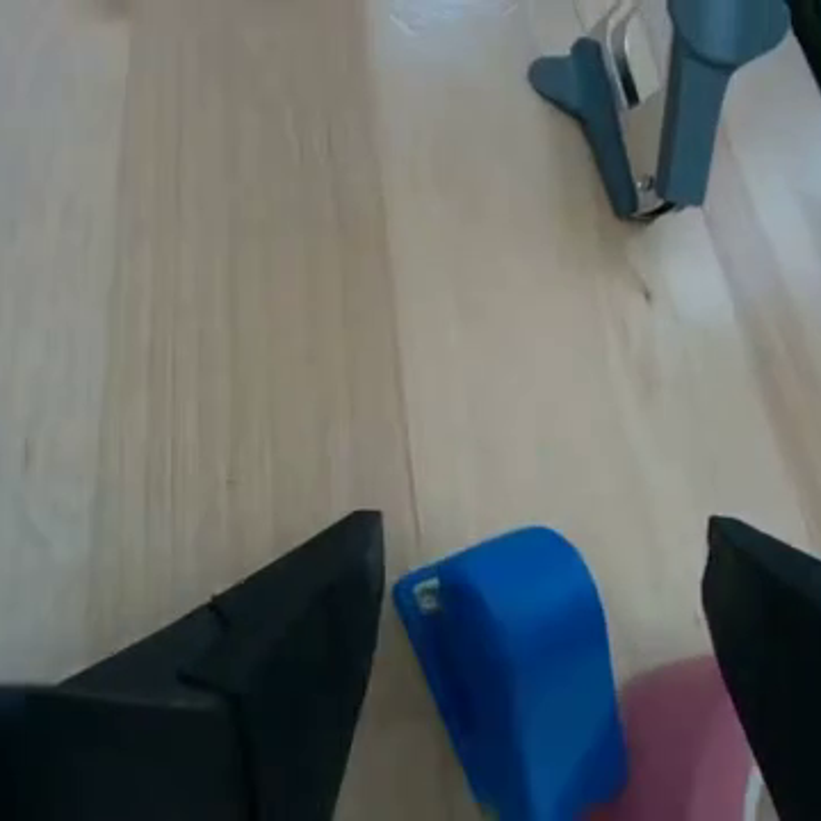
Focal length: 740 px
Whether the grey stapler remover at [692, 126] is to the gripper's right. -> Yep.
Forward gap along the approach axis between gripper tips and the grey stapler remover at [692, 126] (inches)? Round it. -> 3 in ahead.
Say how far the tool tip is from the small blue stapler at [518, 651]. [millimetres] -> The gap is 25 mm.
